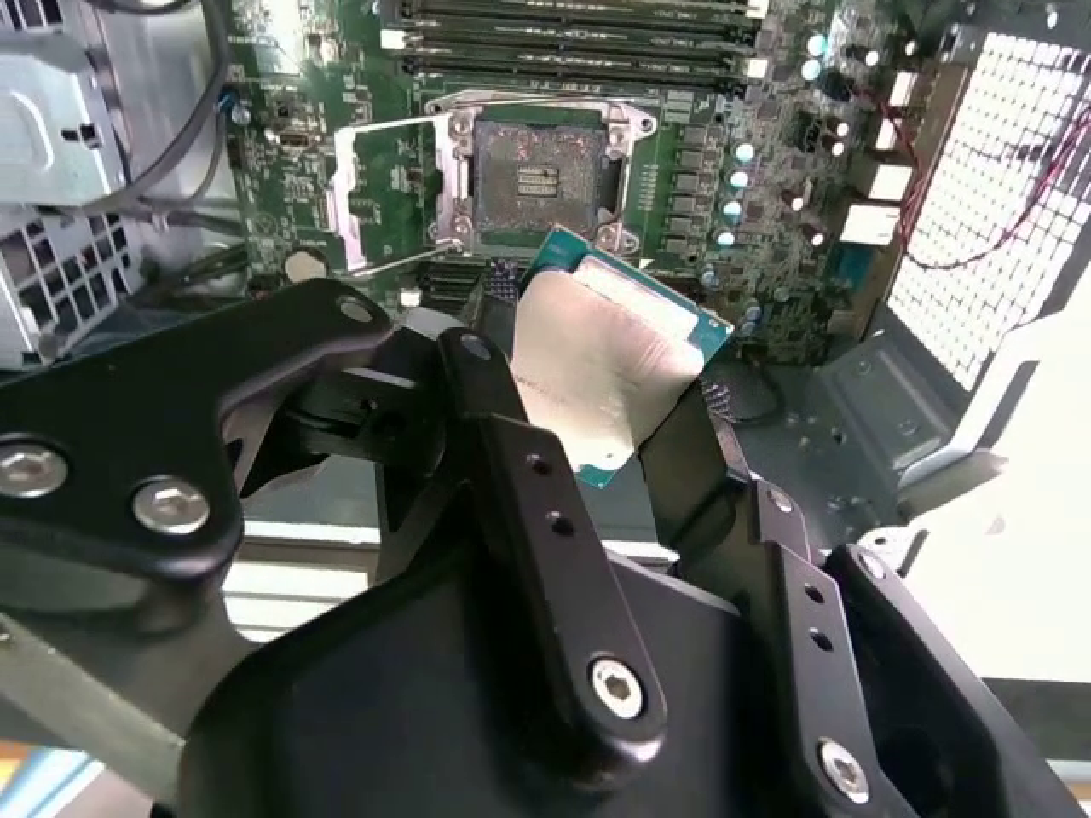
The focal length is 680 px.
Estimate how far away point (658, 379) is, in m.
0.149
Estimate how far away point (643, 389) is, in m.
0.150
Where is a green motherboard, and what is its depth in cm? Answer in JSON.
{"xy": [669, 128], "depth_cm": 30.2}
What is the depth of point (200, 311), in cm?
37.0
